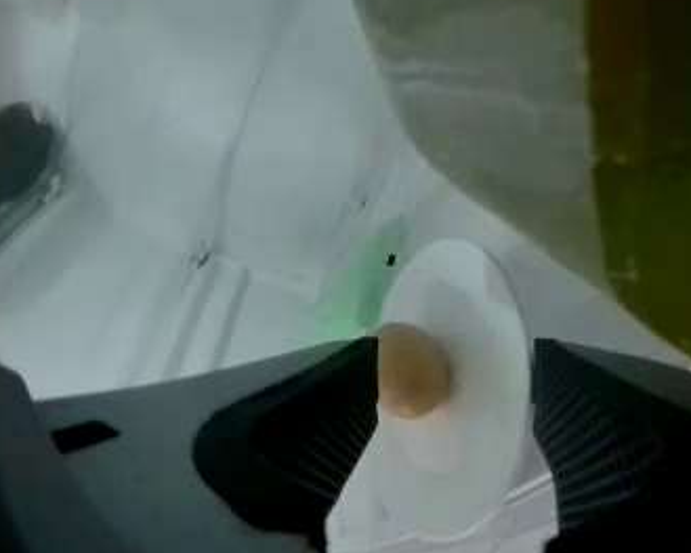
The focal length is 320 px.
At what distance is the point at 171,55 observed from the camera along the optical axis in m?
0.25

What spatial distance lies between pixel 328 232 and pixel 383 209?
0.07 m

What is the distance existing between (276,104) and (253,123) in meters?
0.03

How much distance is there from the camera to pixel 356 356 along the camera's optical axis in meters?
0.09

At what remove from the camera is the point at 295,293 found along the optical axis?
1.393 feet

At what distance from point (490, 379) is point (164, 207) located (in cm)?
38.1

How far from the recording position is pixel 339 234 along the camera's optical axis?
378 millimetres

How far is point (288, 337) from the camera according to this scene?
1.248 ft

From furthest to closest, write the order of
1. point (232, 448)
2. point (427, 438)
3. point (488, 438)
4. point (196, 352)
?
point (196, 352) > point (427, 438) > point (488, 438) > point (232, 448)

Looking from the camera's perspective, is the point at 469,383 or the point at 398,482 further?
the point at 398,482

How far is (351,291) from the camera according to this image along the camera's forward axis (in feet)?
0.93

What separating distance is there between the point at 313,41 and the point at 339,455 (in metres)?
0.29

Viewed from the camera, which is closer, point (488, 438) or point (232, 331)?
point (488, 438)

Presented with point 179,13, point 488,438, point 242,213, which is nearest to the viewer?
point 488,438

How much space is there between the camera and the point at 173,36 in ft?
0.79

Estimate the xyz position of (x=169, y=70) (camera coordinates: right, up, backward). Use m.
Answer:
(-0.181, 0.179, -0.263)

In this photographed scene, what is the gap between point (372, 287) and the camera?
0.870ft

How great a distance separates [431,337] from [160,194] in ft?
1.12

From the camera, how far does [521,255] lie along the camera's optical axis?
130mm

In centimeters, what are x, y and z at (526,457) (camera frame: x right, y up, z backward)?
(6.0, -7.1, -10.2)

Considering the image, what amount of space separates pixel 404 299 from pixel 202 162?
0.26 m

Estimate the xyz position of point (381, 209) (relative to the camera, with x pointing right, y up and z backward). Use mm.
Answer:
(36, 71, -337)

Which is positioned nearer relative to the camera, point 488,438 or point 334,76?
point 488,438
